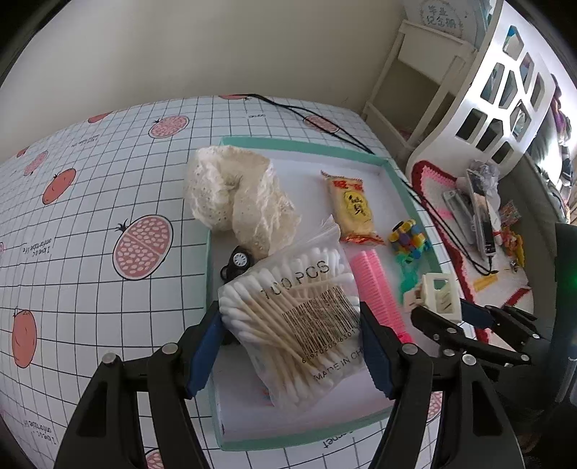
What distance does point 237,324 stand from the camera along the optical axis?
0.092 m

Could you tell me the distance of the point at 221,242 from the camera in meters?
0.192

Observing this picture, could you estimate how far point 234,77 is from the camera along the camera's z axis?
0.377 m

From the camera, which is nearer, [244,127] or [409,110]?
[244,127]

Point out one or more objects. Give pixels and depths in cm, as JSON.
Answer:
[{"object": "cotton-swab bag", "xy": [296, 318], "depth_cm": 9.5}]

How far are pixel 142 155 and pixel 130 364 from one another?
27.4 centimetres

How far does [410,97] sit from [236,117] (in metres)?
0.488

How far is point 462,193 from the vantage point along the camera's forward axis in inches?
13.09

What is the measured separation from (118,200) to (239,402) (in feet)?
0.775

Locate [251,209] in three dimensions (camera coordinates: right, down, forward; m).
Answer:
(-0.026, -0.028, 0.154)

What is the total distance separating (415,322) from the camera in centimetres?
14.7

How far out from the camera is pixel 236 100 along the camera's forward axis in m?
0.339

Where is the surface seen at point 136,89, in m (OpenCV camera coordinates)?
(-0.341, -0.360, 0.313)

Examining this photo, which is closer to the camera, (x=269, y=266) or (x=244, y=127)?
(x=269, y=266)

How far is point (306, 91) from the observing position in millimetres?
444

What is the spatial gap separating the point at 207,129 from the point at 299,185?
0.172 meters

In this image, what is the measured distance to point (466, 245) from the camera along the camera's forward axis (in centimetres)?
30.6

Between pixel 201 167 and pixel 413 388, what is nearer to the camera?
pixel 413 388
